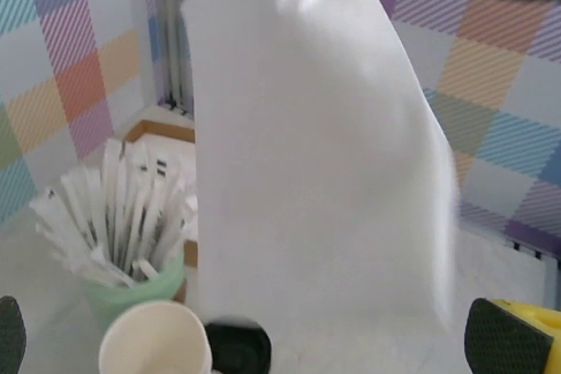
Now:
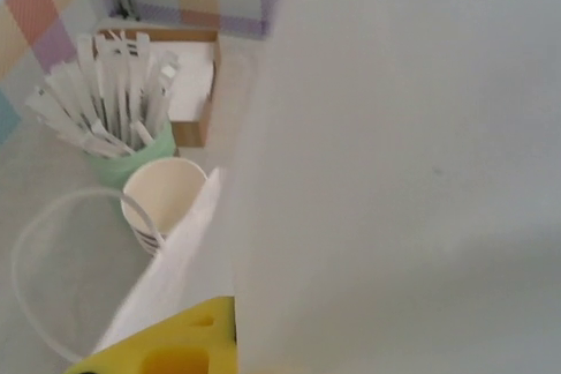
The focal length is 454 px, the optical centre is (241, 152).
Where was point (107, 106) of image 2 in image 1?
[119, 220]
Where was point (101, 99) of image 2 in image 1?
[115, 211]
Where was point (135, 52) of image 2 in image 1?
[163, 171]
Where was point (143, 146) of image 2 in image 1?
[145, 278]
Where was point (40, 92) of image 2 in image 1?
[50, 194]
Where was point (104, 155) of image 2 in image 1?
[97, 282]
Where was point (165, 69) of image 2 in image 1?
[190, 199]
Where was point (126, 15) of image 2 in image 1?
[173, 106]
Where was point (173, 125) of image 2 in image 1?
[189, 244]
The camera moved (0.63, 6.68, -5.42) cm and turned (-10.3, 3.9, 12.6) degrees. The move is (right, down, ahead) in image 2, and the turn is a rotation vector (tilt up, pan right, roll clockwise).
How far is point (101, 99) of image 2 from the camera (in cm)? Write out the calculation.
Same point in image 1: (115, 211)
Lens distortion: small
With the camera's turn undone = (115, 211) rotated by (10.3, -3.9, -12.6) degrees = (90, 160)
Shift in y = 160 - 99 = 61 px
Pixels from centre = 160 - 152 = 8 px
Depth = (focal length * move down - pixels from centre * move ahead) / shift = (454 * 6.68 - 8 * (-5.42)) / 61 = (3032.72 - (-43.36)) / 61 = 3076.08 / 61 = 50.4 cm
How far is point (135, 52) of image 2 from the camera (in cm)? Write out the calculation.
Same point in image 1: (163, 171)
Lens distortion: small
With the camera's turn undone = (163, 171) rotated by (10.3, -3.9, -12.6) degrees = (128, 110)
Shift in y = 110 - 52 = 58 px
Pixels from centre = 110 - 152 = -42 px
Depth = (focal length * move down - pixels from centre * move ahead) / shift = (454 * 6.68 - (-42) * (-5.42)) / 58 = (3032.72 - 227.64) / 58 = 2805.08 / 58 = 48.4 cm
